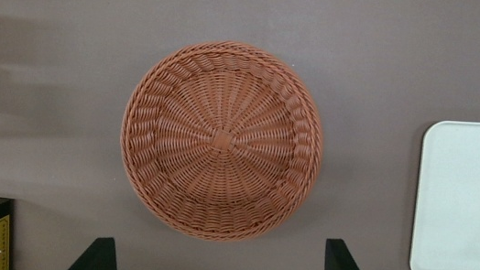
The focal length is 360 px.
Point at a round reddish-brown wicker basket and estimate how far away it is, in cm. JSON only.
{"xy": [222, 135], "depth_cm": 56.0}
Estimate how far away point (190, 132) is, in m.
0.560
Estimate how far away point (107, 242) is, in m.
0.148
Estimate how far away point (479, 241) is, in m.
0.571
